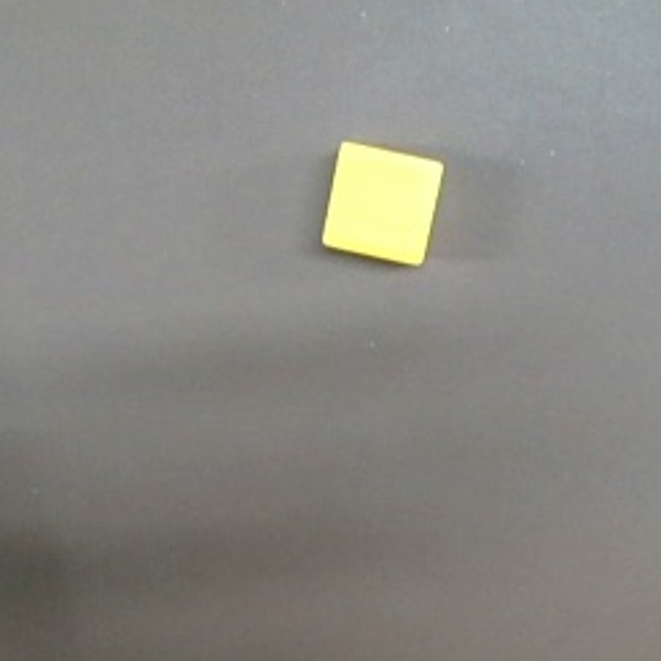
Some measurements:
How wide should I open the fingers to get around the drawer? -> Drawer not found.
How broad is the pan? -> Pan not visible.
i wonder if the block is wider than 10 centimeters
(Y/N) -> N.
